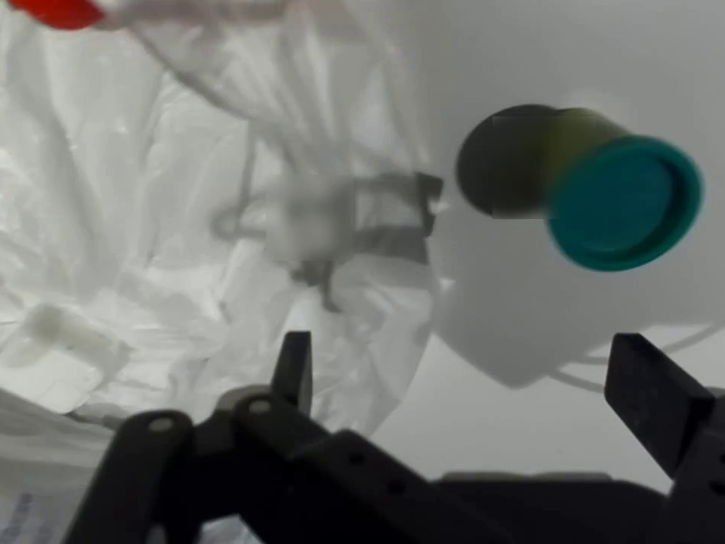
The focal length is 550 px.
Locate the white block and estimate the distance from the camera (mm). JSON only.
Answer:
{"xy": [52, 363], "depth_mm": 262}

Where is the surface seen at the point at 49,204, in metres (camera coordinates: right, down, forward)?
(-0.138, -0.030, 0.243)

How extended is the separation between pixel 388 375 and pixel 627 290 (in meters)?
0.13

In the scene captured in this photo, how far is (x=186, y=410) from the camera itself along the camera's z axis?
0.32m

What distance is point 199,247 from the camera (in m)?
0.26

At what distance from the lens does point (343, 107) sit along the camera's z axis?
0.725ft

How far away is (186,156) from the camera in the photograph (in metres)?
0.23

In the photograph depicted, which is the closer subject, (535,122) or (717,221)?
(535,122)

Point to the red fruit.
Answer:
[61,10]

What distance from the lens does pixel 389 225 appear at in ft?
0.84

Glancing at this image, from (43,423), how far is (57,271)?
0.09 metres

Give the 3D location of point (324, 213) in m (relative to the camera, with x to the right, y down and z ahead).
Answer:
(-0.017, -0.027, 0.252)

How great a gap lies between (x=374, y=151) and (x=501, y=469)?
0.25 metres

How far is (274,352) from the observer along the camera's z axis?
29.0 cm

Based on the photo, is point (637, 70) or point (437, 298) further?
point (437, 298)

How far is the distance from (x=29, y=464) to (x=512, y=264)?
0.818 ft

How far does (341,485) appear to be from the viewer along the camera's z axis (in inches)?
3.34

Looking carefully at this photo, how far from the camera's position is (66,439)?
28.6 cm

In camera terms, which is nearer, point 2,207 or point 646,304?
point 2,207
